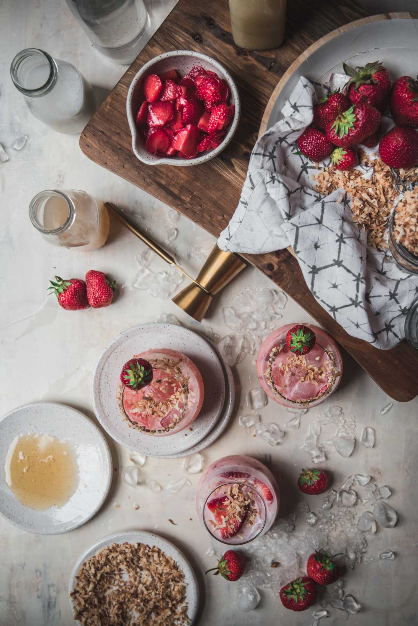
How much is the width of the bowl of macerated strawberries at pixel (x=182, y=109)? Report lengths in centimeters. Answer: approximately 12.0 centimeters
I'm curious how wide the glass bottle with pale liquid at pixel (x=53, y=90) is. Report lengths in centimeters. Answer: approximately 6.8 centimeters
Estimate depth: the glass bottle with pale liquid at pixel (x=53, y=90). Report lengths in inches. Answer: approximately 26.1 inches
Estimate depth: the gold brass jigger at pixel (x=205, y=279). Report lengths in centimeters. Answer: approximately 68.8 centimeters
